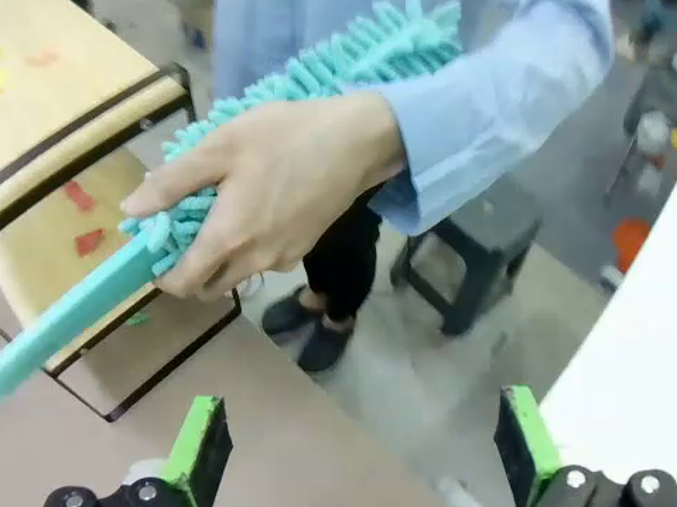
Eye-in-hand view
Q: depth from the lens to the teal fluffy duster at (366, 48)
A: approx. 33.4 centimeters
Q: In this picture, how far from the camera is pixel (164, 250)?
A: approx. 26.2 centimeters
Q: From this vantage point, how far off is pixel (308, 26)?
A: approx. 53.5 centimeters
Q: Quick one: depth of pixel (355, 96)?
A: approx. 26.8 centimeters
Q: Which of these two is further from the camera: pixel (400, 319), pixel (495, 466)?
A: pixel (400, 319)
